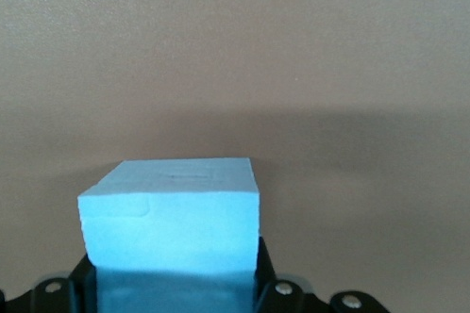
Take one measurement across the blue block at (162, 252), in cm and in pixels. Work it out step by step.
Physical span ≈ 5.8 cm
Opposite edges: (88, 252), (257, 252)
Span in the image = 257 − 88 = 169 px
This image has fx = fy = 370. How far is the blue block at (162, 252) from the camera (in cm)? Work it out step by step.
Depth = focal length × physical span / span in the image = 370 × 5.8 / 169 = 12.7 cm
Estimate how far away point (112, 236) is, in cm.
12.3
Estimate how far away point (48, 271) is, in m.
0.189
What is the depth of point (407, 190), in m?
0.186
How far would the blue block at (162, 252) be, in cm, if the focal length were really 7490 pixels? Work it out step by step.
Depth = focal length × physical span / span in the image = 7490 × 5.8 / 169 = 257.1 cm
